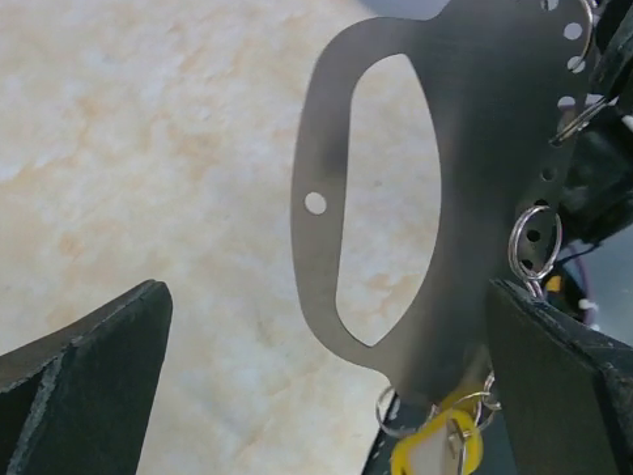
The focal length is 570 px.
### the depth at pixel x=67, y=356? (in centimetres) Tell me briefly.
9.6 centimetres, roughly.

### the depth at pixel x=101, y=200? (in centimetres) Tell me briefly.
34.2 centimetres, roughly.

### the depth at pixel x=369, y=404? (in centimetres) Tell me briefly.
35.3 centimetres, roughly.

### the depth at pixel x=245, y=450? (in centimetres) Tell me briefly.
29.8 centimetres, roughly.

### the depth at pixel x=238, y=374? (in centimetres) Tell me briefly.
32.1 centimetres, roughly.

